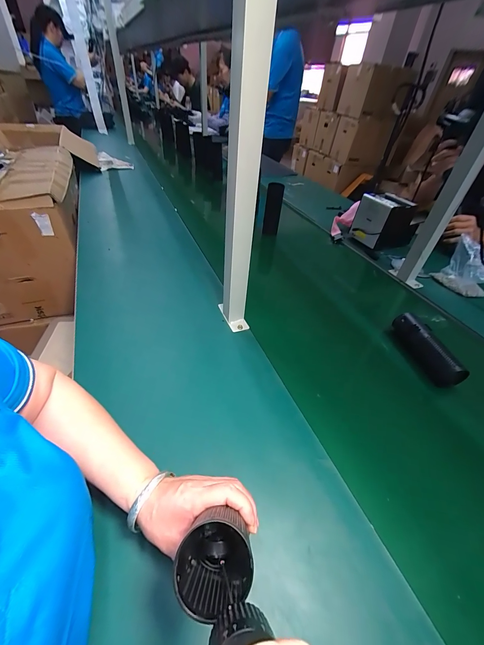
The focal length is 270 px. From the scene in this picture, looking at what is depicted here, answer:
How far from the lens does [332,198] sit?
130.6cm

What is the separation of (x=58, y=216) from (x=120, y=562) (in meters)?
0.894

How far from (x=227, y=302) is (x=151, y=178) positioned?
1.227 meters

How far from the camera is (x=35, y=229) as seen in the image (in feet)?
2.634

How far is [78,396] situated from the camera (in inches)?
12.91

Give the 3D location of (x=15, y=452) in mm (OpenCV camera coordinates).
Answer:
(-168, 97, 199)

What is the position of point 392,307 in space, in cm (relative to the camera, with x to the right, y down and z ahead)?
(50.8, -5.1, 90.8)

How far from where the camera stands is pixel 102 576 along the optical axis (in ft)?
0.971

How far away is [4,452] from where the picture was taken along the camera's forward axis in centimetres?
19.1

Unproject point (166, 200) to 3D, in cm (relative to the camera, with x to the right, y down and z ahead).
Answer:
(-32.9, -52.9, 116.4)

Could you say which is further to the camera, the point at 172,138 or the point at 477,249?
the point at 172,138

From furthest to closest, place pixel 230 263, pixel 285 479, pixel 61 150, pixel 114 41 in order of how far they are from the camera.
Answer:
pixel 114 41 → pixel 61 150 → pixel 230 263 → pixel 285 479

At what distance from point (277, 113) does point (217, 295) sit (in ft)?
7.792

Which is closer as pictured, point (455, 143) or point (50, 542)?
point (50, 542)

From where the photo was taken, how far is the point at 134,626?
0.269 meters

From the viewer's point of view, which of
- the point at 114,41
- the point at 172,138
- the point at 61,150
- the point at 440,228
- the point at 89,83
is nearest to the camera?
the point at 440,228

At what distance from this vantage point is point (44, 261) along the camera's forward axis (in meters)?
0.870

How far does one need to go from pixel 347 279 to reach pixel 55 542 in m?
1.047

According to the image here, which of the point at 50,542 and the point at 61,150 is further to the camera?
the point at 61,150

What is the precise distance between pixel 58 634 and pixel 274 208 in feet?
3.298

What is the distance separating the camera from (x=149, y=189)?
130.1cm

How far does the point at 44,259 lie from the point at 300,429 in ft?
3.044

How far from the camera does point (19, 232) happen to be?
0.795m
